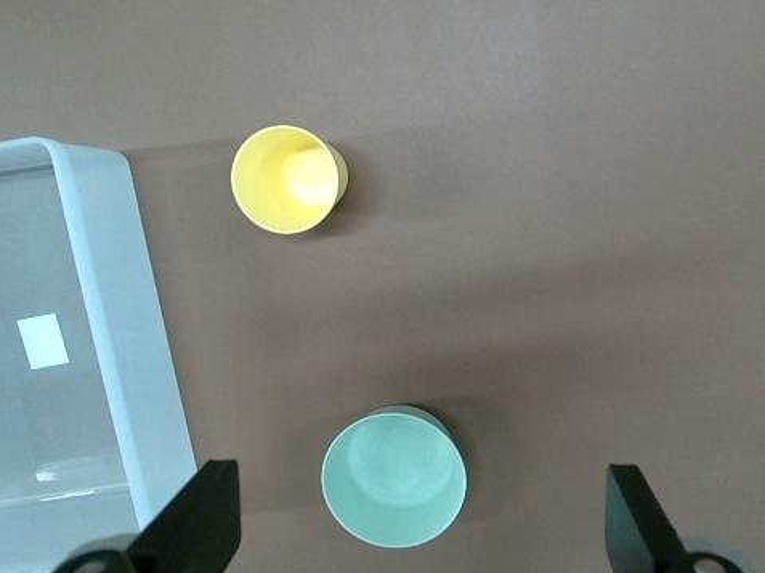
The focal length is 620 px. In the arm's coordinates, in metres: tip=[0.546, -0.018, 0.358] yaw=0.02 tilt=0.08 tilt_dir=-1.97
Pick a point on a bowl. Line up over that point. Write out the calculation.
Bowl: at (395, 480)
Spot straight below the gripper: (468, 239)
Error right in the picture ~ -0.069 m
Error up in the picture ~ -0.222 m
Picture right, in the arm's axes = (cos(yaw), sin(yaw)) = (cos(0.02), sin(0.02)) = (1.000, 0.020)
Picture up, in the arm's axes = (-sin(yaw), cos(yaw)) = (-0.020, 1.000)
Move = error right * picture right + error up * picture up = -0.069 * (1.000, 0.020) + (-0.222) * (-0.020, 1.000) = (-0.065, -0.223) m
Goal = tip + move = (0.546, -0.018) + (-0.065, -0.223) = (0.481, -0.241) m
Length of the move = sqrt((-0.065)**2 + (-0.223)**2) = 0.232 m
Lined up before the move (within 0.02 m)? 0.232 >= 0.02, so no
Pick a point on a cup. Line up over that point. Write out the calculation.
Cup: at (287, 182)
Spot straight below the gripper: (468, 239)
Error right in the picture ~ -0.151 m
Error up in the picture ~ 0.051 m
Picture right, in the arm's axes = (cos(yaw), sin(yaw)) = (cos(0.02), sin(0.02)) = (1.000, 0.020)
Picture up, in the arm's axes = (-sin(yaw), cos(yaw)) = (-0.020, 1.000)
Move = error right * picture right + error up * picture up = -0.151 * (1.000, 0.020) + 0.051 * (-0.020, 1.000) = (-0.152, 0.048) m
Goal = tip + move = (0.546, -0.018) + (-0.152, 0.048) = (0.394, 0.030) m
Length of the move = sqrt((-0.152)**2 + 0.048**2) = 0.159 m
Lined up before the move (within 0.02 m)? 0.159 >= 0.02, so no
